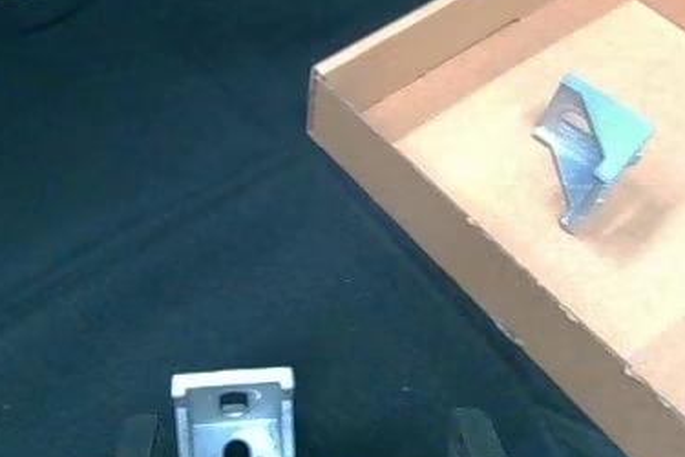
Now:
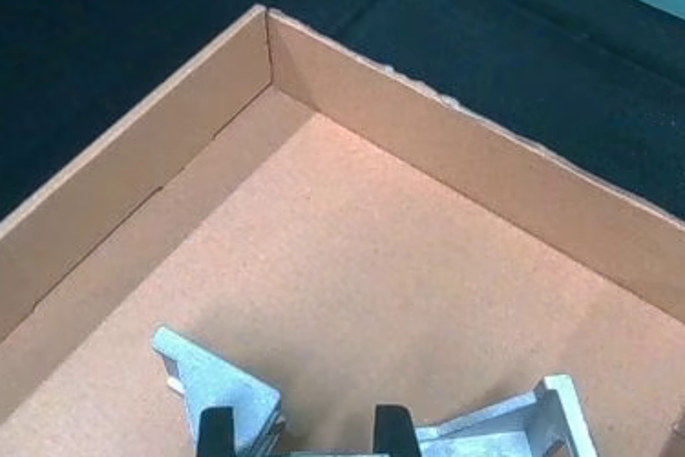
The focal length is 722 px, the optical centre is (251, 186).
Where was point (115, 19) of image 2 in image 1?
out of view
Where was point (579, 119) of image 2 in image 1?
out of view
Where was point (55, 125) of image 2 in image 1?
out of view
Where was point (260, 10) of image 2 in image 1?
out of view
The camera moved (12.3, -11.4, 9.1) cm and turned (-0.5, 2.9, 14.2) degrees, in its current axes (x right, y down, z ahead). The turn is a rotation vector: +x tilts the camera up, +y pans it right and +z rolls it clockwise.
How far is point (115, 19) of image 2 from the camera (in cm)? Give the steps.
In image 1: out of view, so can't triangulate
Depth by eye ≈ 32.5 cm
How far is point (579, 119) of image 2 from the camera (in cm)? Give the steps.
In image 1: out of view, so can't triangulate
Depth by eye ≈ 27.4 cm
